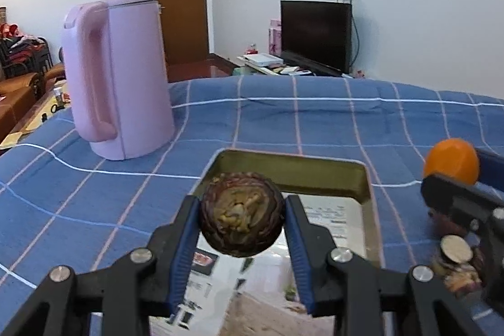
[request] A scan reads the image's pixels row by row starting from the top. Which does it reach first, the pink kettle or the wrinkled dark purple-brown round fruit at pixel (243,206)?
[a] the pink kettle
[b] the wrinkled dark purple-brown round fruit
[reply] a
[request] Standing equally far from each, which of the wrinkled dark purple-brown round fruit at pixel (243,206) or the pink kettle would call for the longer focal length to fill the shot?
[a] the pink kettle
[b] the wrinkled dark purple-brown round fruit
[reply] b
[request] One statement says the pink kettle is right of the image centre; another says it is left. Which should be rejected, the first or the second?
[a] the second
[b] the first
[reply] b
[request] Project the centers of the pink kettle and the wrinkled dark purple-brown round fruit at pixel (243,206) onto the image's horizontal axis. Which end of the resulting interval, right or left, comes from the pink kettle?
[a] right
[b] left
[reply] b
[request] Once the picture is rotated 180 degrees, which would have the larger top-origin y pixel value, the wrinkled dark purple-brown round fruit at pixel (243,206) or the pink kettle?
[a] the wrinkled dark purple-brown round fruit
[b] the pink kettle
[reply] b
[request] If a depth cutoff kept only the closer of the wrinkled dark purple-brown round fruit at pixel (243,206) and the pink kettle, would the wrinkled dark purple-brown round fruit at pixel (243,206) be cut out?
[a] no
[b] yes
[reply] a
